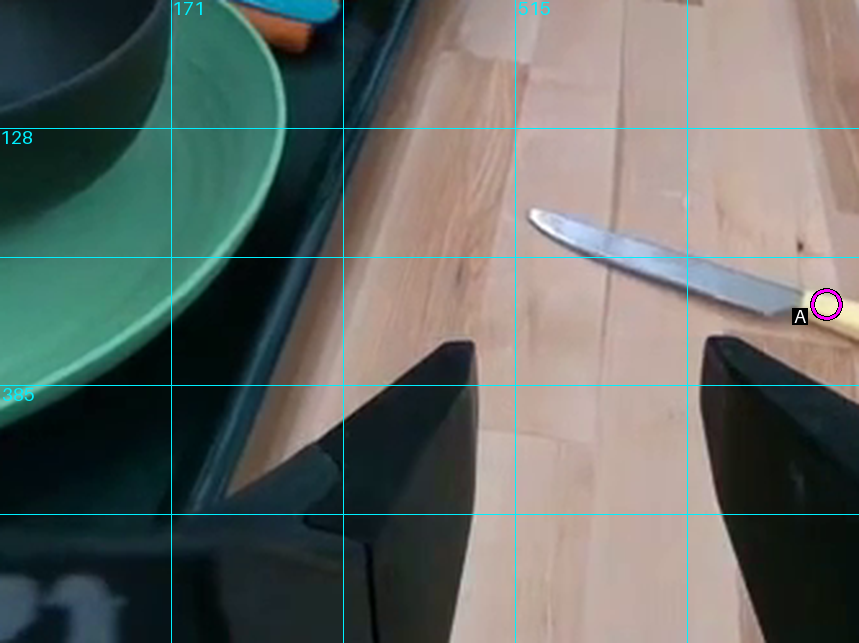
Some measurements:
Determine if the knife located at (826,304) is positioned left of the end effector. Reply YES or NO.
NO
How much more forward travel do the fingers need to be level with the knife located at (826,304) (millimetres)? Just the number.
182
